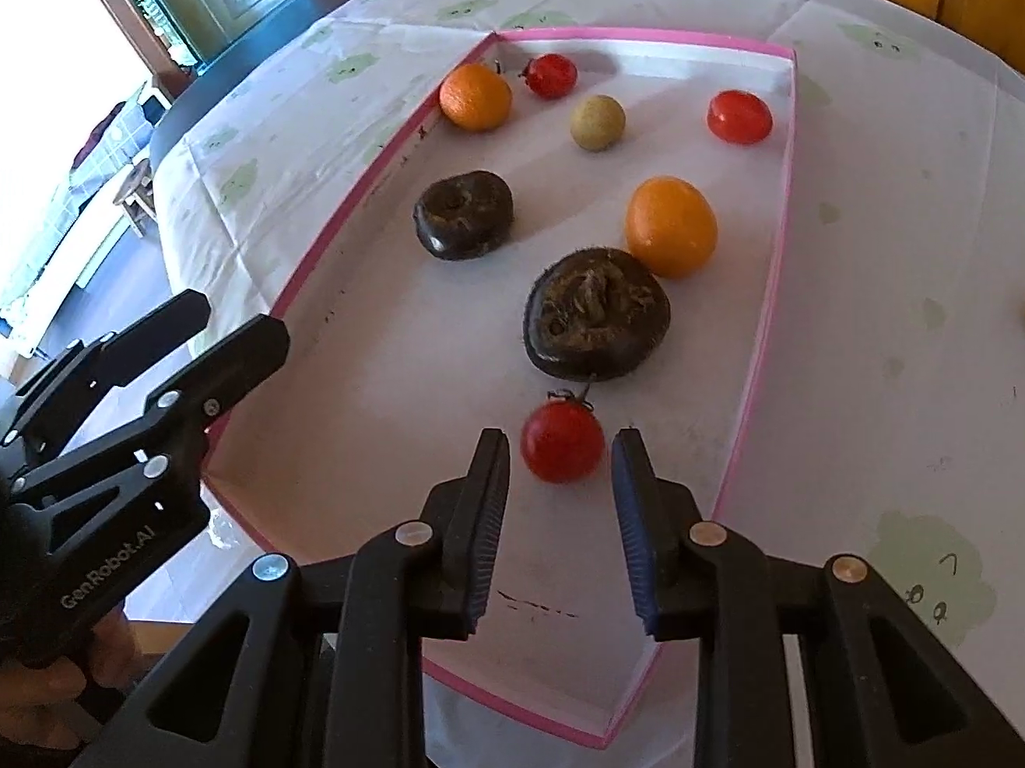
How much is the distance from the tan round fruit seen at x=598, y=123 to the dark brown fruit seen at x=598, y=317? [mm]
106 mm.
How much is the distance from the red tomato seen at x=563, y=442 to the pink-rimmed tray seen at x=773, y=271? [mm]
85 mm.
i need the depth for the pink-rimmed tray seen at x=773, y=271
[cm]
14.3 cm.
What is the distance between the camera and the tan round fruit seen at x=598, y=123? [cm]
20.7 cm.
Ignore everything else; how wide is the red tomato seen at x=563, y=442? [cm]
2.6 cm.
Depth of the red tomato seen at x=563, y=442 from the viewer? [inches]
5.4 in.
